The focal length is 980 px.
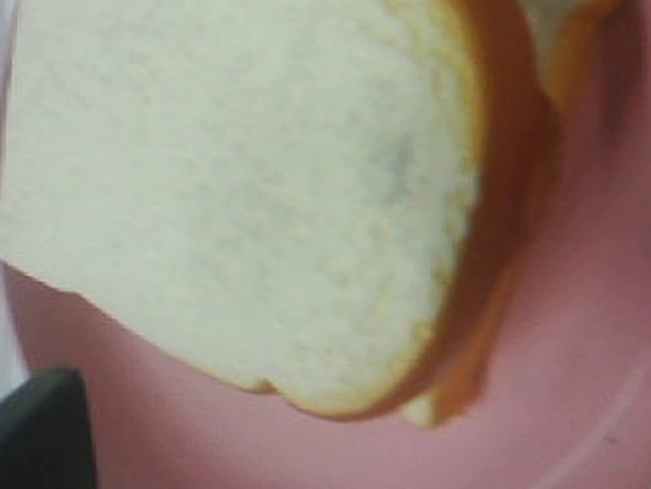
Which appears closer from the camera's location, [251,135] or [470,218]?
[470,218]

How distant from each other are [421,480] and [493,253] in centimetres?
7.8

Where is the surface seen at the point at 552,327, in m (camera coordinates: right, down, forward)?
(0.051, 0.019, 0.218)

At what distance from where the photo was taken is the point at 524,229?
0.642 ft

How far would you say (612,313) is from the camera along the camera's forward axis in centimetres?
20.7

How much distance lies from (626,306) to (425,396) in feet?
0.16

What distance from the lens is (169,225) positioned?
8.34 inches

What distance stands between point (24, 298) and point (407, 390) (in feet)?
0.44

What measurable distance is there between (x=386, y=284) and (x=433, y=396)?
0.140ft

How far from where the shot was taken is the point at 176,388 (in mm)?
279

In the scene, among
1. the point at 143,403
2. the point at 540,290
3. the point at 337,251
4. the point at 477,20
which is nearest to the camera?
the point at 477,20

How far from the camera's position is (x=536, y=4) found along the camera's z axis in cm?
18.9

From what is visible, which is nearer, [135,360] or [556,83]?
[556,83]

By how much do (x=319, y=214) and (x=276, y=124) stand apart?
0.02 metres

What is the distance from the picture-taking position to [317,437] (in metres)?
0.26

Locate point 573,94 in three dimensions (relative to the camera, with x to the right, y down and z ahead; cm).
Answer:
(5.2, -3.1, 20.0)

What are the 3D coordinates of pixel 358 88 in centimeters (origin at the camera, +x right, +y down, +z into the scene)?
(0.6, -2.9, 17.8)

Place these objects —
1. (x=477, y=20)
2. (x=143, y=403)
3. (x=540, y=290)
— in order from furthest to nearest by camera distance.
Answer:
1. (x=143, y=403)
2. (x=540, y=290)
3. (x=477, y=20)

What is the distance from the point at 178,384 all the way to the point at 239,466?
2.9 centimetres

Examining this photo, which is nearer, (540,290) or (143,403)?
(540,290)

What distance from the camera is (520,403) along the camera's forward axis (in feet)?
0.73

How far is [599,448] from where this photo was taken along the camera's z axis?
0.682 ft

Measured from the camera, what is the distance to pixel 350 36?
0.579 feet
